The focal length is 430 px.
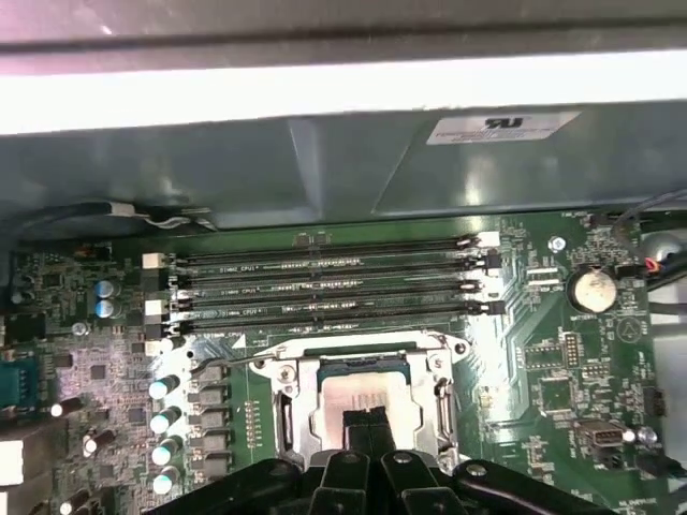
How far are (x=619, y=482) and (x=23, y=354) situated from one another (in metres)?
0.284

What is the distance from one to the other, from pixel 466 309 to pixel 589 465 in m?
0.095

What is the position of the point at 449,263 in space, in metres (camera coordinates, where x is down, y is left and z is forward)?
(0.001, -0.051, 0.201)

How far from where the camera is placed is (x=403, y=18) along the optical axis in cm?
5.4

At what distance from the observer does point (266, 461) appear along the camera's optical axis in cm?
10.8

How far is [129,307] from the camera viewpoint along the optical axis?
0.198 metres

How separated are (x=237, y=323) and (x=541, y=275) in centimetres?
14.7

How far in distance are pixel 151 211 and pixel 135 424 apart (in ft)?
0.329

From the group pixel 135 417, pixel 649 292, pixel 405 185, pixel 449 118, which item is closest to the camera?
pixel 449 118

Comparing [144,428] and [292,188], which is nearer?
[292,188]

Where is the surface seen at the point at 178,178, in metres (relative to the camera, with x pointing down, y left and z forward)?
(-0.026, 0.050, 0.132)

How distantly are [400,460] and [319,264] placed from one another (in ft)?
0.346

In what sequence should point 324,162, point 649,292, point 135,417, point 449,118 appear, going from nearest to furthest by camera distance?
point 449,118 → point 324,162 → point 135,417 → point 649,292

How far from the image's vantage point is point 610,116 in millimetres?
93

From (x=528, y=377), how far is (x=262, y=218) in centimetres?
14.6

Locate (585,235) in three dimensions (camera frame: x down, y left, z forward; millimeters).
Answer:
(-13, -120, 208)

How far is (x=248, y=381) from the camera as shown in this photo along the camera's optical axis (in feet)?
0.647

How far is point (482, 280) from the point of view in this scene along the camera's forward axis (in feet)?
0.624

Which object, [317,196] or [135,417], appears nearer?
[317,196]

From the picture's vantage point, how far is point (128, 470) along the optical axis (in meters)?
0.193

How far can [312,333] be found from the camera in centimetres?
19.9

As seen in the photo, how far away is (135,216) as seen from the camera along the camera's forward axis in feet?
0.544

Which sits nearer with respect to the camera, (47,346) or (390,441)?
(390,441)
